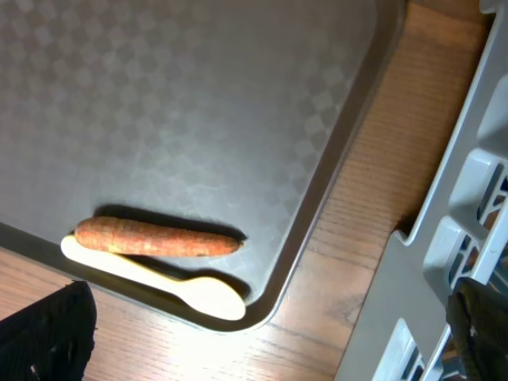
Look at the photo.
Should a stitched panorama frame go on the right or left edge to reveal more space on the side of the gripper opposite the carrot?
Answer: Right
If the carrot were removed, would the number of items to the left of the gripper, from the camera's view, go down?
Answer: Yes
